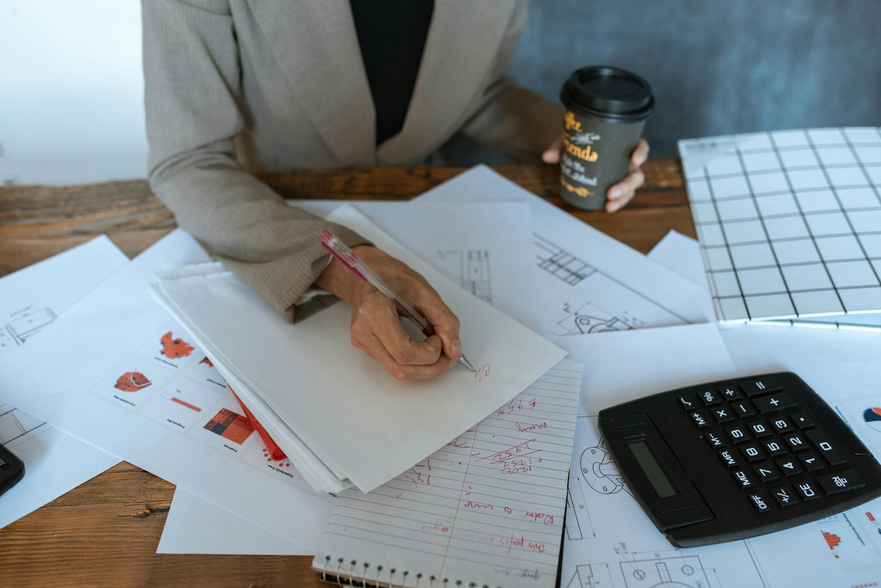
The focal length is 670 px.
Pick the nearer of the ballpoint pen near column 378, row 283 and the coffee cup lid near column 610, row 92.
the ballpoint pen
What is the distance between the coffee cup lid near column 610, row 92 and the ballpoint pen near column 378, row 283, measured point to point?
~29.5 centimetres
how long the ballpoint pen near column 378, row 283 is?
~15.7 centimetres
